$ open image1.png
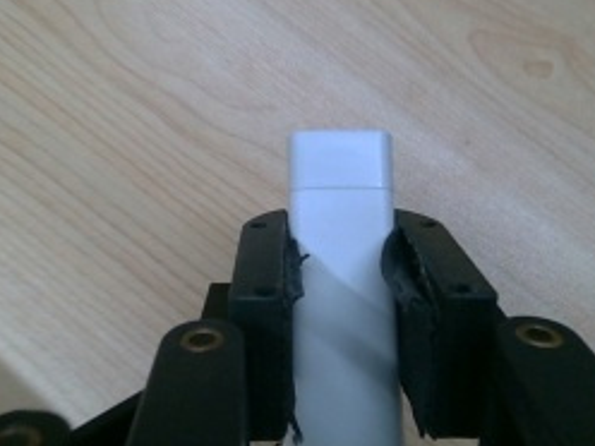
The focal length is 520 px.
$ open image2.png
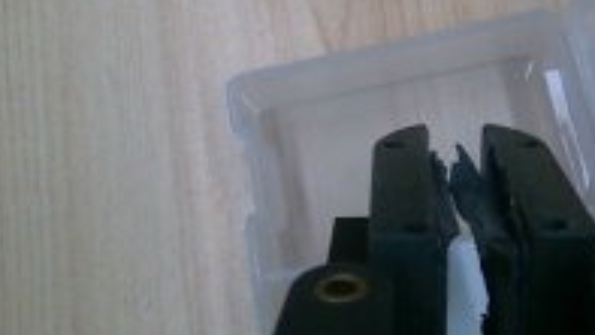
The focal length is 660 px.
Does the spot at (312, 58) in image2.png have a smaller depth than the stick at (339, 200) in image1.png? no
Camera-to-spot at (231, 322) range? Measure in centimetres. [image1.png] about 7.5 cm
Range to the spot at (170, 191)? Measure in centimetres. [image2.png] about 15.7 cm
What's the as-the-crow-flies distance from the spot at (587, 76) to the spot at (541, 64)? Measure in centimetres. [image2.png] about 1.1 cm
